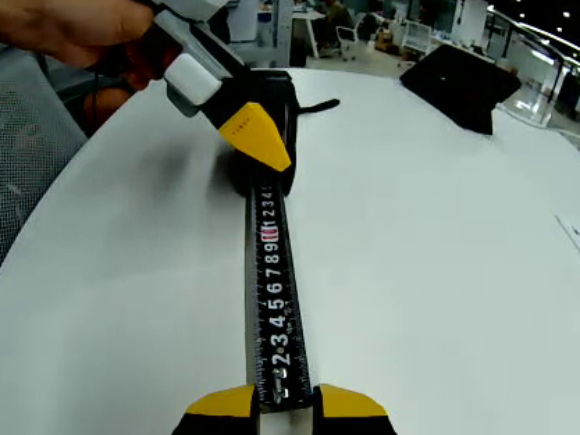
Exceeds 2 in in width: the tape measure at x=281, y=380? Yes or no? No
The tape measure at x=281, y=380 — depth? Approximately 113 mm
